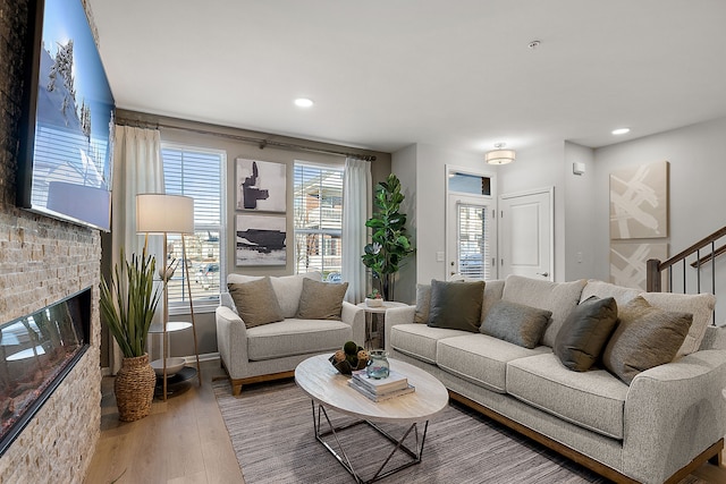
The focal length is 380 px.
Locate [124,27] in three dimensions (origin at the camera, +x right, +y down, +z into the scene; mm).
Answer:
(-1465, -1316, 2320)

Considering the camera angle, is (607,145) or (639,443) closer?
(639,443)

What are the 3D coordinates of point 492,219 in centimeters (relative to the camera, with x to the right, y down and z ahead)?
(188, -33, 547)

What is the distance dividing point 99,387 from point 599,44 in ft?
12.9

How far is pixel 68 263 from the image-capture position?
5.66ft

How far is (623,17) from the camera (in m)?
2.21

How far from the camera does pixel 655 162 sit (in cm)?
436

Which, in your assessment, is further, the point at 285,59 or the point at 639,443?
the point at 285,59

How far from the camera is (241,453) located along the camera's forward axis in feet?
7.22

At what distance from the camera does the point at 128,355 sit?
2.69 m

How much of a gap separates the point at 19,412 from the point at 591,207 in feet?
18.4

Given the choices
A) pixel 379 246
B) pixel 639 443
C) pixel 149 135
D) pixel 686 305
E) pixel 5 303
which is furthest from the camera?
pixel 379 246

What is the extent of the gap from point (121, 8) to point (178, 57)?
0.55 metres

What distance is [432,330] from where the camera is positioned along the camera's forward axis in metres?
3.19

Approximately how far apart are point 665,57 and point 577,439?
261cm

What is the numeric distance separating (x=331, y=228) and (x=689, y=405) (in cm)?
375

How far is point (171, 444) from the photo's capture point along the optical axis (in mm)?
2309

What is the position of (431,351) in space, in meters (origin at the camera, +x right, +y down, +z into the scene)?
(0.54, 0.86, 2.95)

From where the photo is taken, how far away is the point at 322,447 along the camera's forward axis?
2.25 meters

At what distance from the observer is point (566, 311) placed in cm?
271

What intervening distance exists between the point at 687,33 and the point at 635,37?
11.6 inches

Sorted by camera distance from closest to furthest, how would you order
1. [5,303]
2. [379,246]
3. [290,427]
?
[5,303] < [290,427] < [379,246]
